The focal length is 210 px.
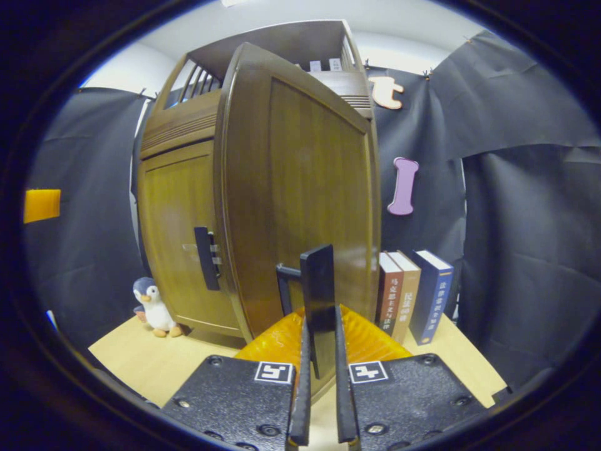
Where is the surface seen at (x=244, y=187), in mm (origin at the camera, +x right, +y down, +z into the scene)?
(-37, -28, 126)

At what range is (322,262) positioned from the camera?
0.390ft

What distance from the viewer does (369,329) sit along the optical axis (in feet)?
0.32

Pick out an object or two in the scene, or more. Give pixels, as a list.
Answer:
- toy penguin [151,307]

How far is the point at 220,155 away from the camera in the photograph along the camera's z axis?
0.11 meters

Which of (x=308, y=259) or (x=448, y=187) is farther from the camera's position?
(x=448, y=187)

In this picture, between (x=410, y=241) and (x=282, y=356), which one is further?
(x=410, y=241)

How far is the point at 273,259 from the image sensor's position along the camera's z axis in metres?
0.15

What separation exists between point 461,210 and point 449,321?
2.268 feet

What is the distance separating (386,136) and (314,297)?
100.6cm

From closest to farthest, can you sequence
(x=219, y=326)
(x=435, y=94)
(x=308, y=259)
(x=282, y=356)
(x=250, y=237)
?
(x=282, y=356) → (x=308, y=259) → (x=250, y=237) → (x=219, y=326) → (x=435, y=94)

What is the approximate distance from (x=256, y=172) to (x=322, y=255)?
7.7cm

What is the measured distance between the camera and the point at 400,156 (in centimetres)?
85.0

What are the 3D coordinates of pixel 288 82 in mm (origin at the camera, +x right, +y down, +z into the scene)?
(-16, -146, 138)

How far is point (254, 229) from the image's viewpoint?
0.14m

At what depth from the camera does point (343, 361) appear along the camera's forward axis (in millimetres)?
67

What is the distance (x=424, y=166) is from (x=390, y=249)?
0.52 metres

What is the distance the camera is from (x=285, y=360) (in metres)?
0.07
